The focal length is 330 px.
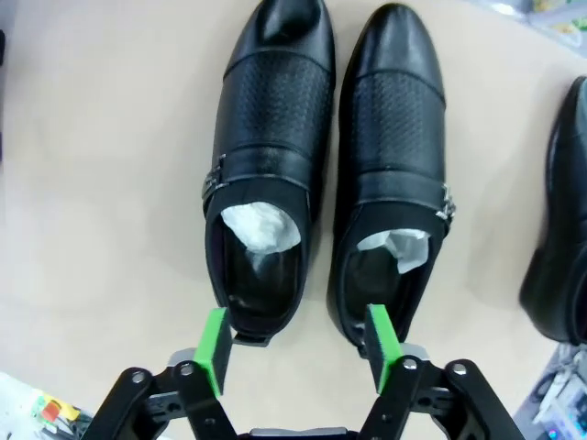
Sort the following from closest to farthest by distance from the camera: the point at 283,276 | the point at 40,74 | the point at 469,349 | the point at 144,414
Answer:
the point at 144,414
the point at 283,276
the point at 40,74
the point at 469,349

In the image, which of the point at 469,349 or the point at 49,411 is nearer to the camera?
the point at 469,349

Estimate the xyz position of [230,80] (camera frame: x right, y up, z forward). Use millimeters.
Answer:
(-45, 105, 221)

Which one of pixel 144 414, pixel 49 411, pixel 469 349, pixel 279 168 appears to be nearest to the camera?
pixel 144 414

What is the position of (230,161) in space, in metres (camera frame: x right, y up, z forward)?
(-0.039, 0.040, 0.200)

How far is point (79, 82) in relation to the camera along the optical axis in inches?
9.95

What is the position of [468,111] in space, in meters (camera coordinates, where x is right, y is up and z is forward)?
(0.154, 0.102, 0.255)

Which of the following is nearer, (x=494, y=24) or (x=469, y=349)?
(x=494, y=24)

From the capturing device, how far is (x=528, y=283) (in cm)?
29.4

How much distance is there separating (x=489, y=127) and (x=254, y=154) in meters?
0.216

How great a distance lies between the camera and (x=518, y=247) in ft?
0.961

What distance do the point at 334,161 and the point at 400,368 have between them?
205 mm

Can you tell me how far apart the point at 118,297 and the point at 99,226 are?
3.20 inches

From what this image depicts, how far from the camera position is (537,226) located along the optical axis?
0.285 meters

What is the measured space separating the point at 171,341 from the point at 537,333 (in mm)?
446

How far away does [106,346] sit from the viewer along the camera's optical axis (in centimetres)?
34.8

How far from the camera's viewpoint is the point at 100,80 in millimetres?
253

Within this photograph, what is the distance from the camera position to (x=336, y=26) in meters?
0.237

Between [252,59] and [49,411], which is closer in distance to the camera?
[252,59]

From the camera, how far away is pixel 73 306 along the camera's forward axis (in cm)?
33.2

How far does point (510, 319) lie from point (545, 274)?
3.17 inches

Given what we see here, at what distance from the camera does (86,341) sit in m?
0.349

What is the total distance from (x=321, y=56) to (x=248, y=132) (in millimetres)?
78
